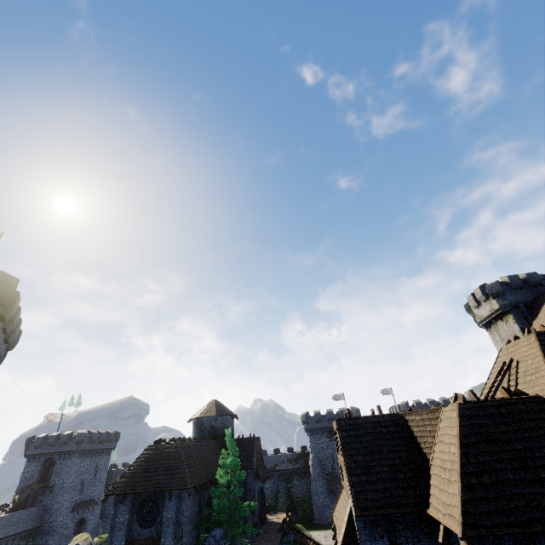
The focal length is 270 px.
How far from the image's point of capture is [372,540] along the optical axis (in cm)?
984

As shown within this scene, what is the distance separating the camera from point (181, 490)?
21578 mm

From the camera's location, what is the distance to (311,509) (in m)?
50.8

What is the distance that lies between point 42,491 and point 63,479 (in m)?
3.75

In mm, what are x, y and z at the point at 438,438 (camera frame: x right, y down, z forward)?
(6691, 6725, 11008)

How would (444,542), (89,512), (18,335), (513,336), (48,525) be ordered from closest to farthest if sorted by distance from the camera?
(444,542) → (513,336) → (18,335) → (48,525) → (89,512)

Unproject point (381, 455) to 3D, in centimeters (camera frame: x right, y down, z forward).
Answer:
(464, 780, 1164)

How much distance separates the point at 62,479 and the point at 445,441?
2499 inches

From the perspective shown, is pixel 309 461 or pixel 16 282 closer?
pixel 16 282

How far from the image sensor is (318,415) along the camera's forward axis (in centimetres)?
5494

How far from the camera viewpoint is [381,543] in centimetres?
976

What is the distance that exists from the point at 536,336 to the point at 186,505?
26.2 m

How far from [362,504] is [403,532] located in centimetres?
164

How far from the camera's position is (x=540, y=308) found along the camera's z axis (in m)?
31.1

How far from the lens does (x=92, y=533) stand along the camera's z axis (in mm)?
49469

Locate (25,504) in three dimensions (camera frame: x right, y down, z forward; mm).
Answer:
(-40256, 37761, 44344)

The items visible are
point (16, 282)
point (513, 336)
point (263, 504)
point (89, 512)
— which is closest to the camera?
point (513, 336)

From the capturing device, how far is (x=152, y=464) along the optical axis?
76.6ft

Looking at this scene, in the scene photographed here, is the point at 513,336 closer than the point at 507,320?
Yes

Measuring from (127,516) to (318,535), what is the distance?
3341 cm

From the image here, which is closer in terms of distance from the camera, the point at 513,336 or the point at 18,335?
the point at 513,336

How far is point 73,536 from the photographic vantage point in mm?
47906

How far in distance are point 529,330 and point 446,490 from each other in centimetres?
1095
